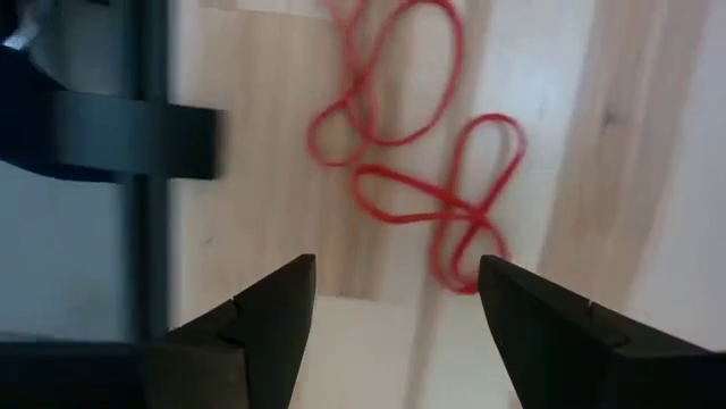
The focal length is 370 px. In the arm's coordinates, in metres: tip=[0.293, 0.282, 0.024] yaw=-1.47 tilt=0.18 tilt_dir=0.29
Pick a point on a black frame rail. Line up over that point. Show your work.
Black frame rail: at (131, 135)
Spot straight below the gripper: (395, 240)
Gap right in the image: about -0.091 m
Gap up in the image: about 0.039 m
Image right, in the arm's axes = (cos(yaw), sin(yaw)) = (cos(-1.47), sin(-1.47)) = (0.101, -0.995)
Image up, in the arm's axes = (-sin(yaw), cos(yaw)) = (0.995, 0.101)
Move = gap right * image right + gap up * image up = -0.091 * (0.101, -0.995) + 0.039 * (0.995, 0.101) = (0.030, 0.094) m
New position = tip + move = (0.293, 0.282) + (0.030, 0.094) = (0.323, 0.376) m
Length of the move = sqrt(0.030^2 + 0.094^2) = 0.099 m
Lined up already (within 0.02 m)? 0.099 >= 0.02, so no
